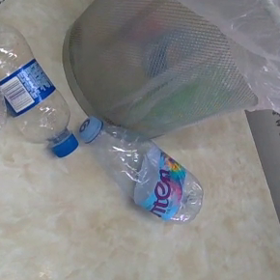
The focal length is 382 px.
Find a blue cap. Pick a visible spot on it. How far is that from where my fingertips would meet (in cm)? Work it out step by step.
Where the fingertips would meet: at (124, 252), depth: about 9.4 cm
Blue cap: at (92, 129), depth: about 45.4 cm
Ahead = object depth - fingertip depth = 45.4 - 9.4 = 36.0 cm
Right of the fingertips: about -3.5 cm
Down from the fingertips: about -1.4 cm
Total distance = sqrt(ahead^2 + right^2 + down^2) = sqrt(36.0^2 + (-3.5)^2 + (-1.4)^2) = 36.2 cm
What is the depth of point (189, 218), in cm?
50.1
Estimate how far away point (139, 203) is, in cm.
47.7
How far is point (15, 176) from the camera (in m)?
0.413
